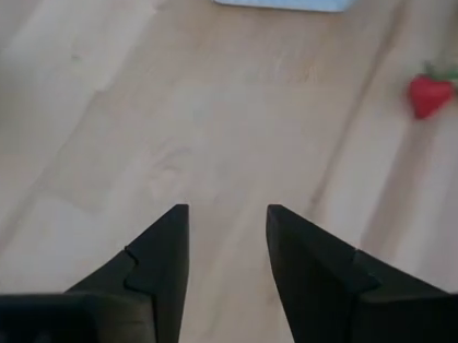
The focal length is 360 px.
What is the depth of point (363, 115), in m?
0.29
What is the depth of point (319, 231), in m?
0.09
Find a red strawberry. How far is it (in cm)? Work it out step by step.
Pixel: (430, 92)
Edge pixels: (426, 74), (437, 110)
Apparent size = √((437 − 426)² + (110 − 74)²) = 38 px
True size ≈ 3.1 cm
Distance = focal length × true size / apparent size = 360 × 3.1 / 38 = 29.4 cm
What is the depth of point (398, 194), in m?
0.28
